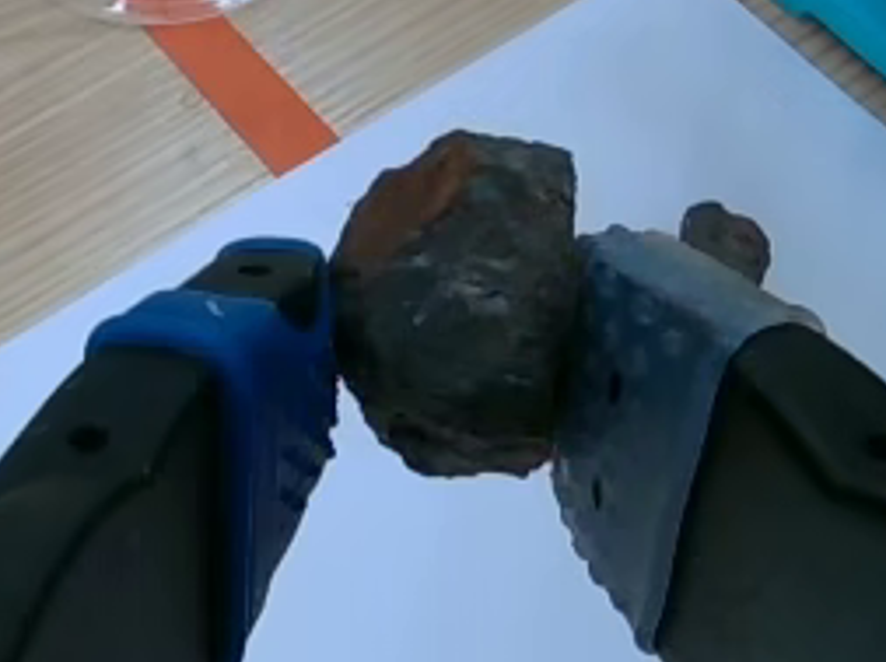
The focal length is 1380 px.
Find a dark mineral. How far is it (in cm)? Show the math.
Position in the image: (453, 267)
Opposite edges: (337, 304), (572, 304)
Apparent size = 572 - 337 = 235 px
Physical size ≈ 2.4 cm
Depth = focal length * physical size / apparent size = 1380 * 2.4 / 235 = 14.1 cm
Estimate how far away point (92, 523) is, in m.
0.09
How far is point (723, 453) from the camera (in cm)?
11.4
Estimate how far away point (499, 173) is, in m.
0.14
